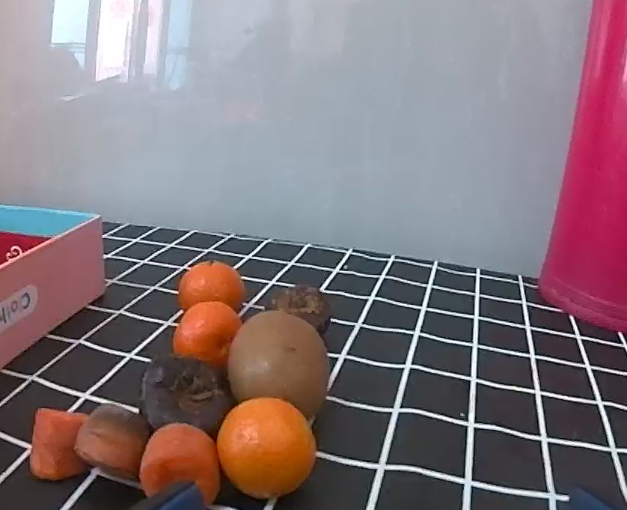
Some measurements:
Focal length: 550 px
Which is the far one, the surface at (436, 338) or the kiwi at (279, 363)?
The surface at (436, 338) is farther.

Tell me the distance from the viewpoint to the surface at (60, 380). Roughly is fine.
Around 28 cm.

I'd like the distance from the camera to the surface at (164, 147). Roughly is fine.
Close to 58 cm.

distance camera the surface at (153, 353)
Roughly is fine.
Depth: 32 cm.

